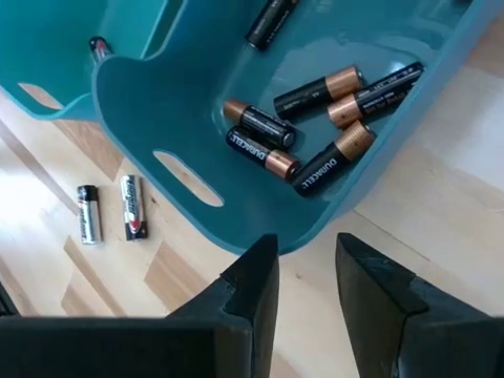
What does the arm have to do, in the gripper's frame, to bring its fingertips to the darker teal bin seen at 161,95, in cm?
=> 7.3 cm to the left, 3.9 cm up and 10.7 cm forward in the gripper frame.
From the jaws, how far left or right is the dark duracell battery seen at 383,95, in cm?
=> Just about 4.5 cm to the right.
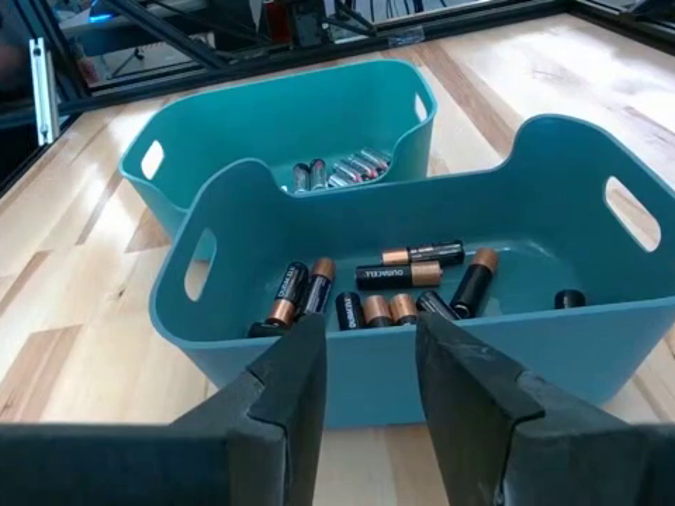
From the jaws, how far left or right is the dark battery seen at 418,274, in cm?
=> Just about 4.4 cm to the right.
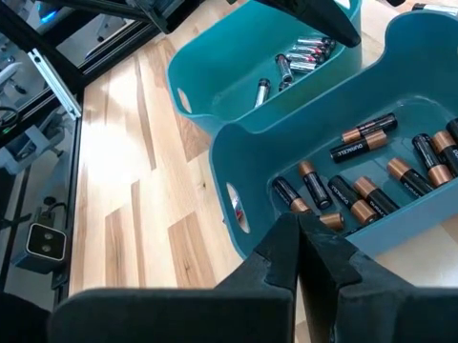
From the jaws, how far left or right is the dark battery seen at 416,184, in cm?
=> Just about 10.4 cm to the right.
